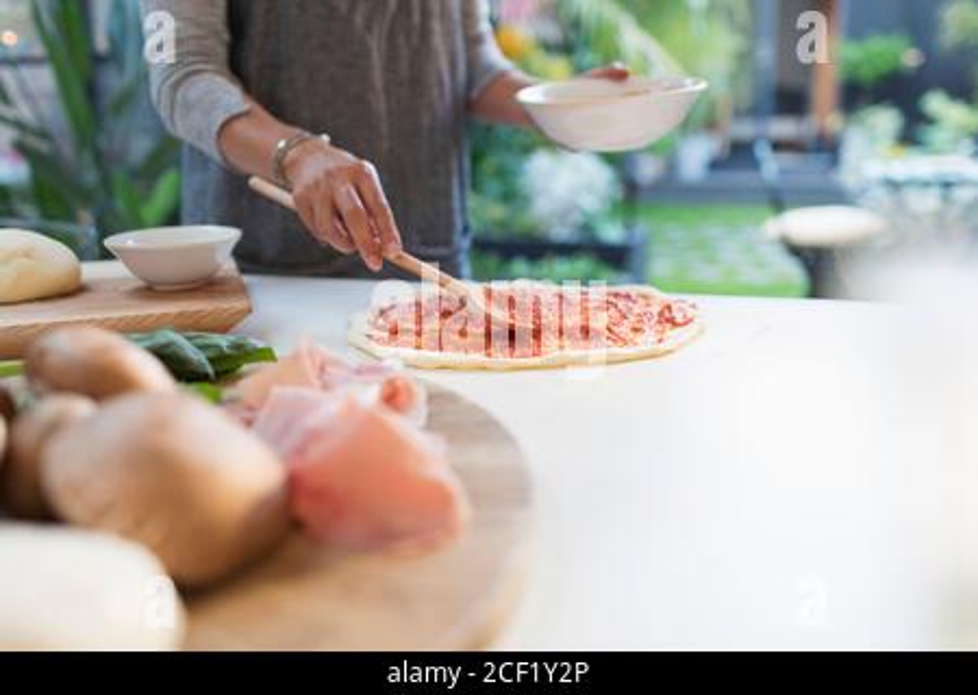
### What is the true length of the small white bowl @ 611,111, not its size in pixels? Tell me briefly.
Around 0.15 meters, longest side.

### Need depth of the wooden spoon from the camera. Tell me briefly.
Estimated at 1.45 meters.

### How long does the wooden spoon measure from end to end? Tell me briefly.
around 0.27 meters

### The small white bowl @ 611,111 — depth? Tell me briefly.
I'd estimate 1.48 meters.

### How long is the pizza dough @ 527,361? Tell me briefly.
It comes to about 0.30 meters.

